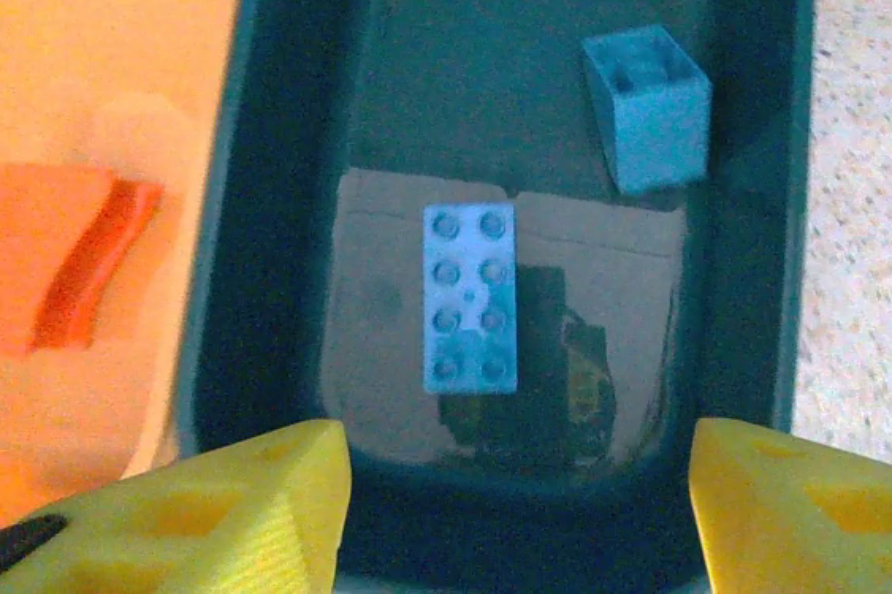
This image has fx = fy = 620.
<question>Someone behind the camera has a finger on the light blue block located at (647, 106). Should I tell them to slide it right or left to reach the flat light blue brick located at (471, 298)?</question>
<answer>Left</answer>
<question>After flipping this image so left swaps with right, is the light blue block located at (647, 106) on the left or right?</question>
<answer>Left</answer>
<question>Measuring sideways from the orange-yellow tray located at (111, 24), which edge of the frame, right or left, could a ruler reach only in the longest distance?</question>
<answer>Right</answer>
